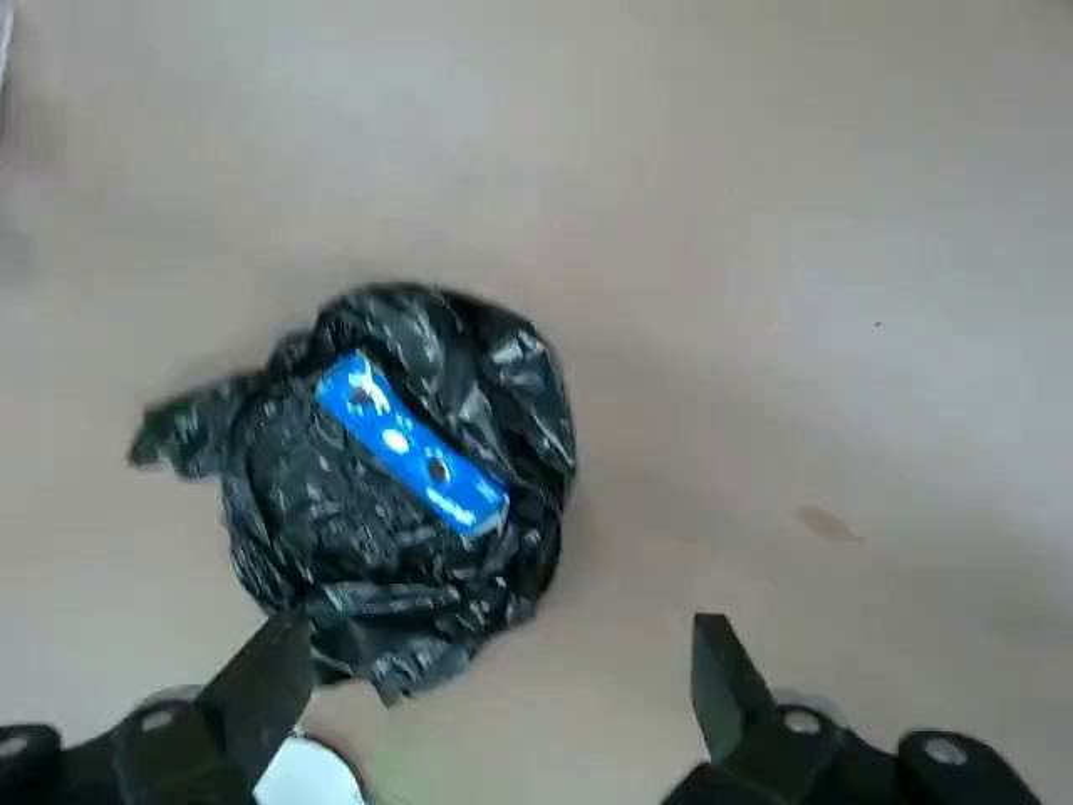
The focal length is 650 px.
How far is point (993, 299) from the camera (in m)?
0.56
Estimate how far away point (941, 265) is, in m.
0.55
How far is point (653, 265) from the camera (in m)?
0.56
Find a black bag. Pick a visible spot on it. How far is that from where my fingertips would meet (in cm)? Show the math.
Where the fingertips would meet: at (505, 623), depth: about 15.6 cm
Black bag: at (393, 488), depth: about 60.7 cm
Ahead = object depth - fingertip depth = 60.7 - 15.6 = 45.1 cm
Right of the fingertips: about -12.8 cm
Down from the fingertips: about 2.1 cm
Distance = sqrt(ahead^2 + right^2 + down^2) = sqrt(45.1^2 + (-12.8)^2 + 2.1^2) = 46.9 cm
